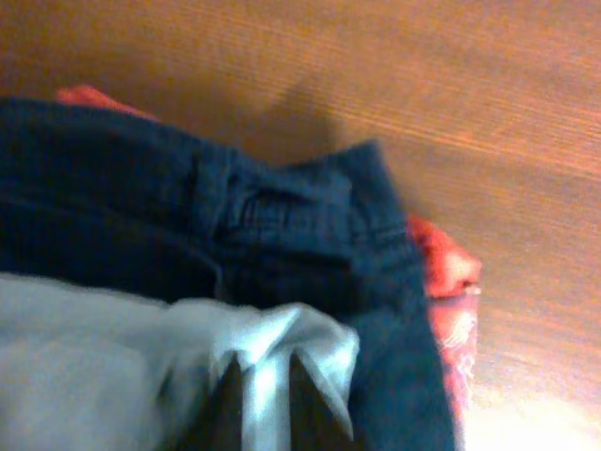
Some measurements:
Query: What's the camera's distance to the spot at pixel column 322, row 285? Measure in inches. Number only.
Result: 6
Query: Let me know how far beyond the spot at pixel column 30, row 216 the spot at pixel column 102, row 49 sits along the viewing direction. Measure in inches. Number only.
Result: 2
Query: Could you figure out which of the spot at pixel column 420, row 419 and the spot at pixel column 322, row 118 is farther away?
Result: spot at pixel column 322, row 118
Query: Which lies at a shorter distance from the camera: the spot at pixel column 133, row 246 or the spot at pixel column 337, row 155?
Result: spot at pixel column 133, row 246
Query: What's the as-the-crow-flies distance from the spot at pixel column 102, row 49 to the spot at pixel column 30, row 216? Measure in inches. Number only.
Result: 4
